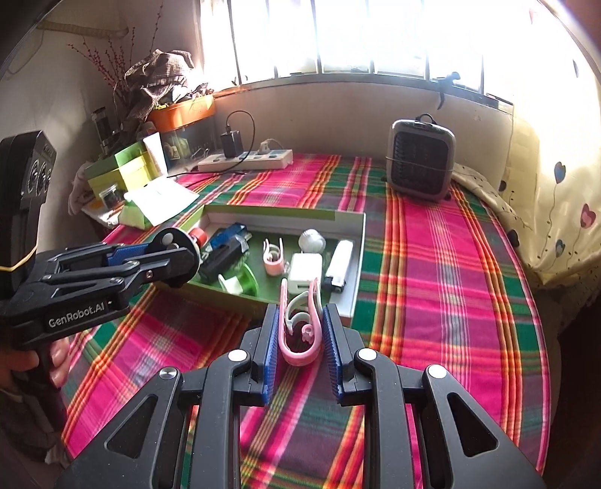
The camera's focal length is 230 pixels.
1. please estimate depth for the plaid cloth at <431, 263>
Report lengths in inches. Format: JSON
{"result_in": 9.8}
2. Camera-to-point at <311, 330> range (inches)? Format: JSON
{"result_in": 4.3}
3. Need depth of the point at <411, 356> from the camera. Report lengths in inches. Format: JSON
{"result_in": 6.7}
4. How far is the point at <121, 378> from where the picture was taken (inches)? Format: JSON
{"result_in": 6.4}
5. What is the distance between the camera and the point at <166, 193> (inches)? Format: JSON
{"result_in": 16.4}
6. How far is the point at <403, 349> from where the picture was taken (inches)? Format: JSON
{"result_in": 6.9}
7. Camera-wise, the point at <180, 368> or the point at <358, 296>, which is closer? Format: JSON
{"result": "point at <180, 368>"}
